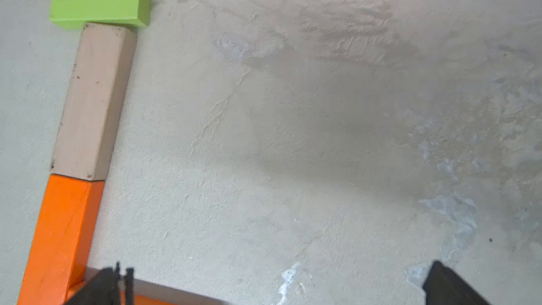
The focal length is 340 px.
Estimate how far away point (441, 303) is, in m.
0.089
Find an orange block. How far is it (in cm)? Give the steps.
Location: (70, 204)
Opposite edges: (29, 255), (84, 269)
Apparent size = √((84 - 29)² + (269 - 255)²) = 57 px
True size ≈ 3.2 cm
Distance from the camera = focal length × true size / apparent size = 340 × 3.2 / 57 = 19.1 cm
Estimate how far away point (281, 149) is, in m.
0.208
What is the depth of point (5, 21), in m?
0.243
